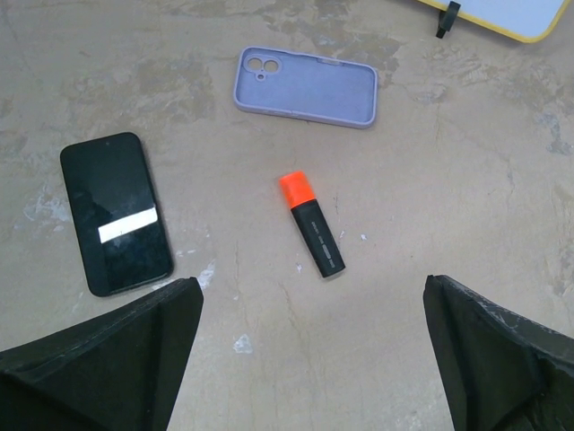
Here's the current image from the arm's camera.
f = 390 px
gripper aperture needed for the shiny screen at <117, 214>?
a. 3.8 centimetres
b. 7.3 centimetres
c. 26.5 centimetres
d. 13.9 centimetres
b. 7.3 centimetres
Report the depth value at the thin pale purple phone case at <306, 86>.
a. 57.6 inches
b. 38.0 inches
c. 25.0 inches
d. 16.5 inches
d. 16.5 inches
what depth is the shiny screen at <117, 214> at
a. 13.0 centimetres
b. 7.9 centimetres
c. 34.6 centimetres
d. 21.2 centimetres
c. 34.6 centimetres
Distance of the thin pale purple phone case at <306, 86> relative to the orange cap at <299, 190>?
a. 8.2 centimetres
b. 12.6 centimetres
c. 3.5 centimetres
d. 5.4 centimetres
b. 12.6 centimetres
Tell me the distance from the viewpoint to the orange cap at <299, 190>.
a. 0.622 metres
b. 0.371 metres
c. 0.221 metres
b. 0.371 metres
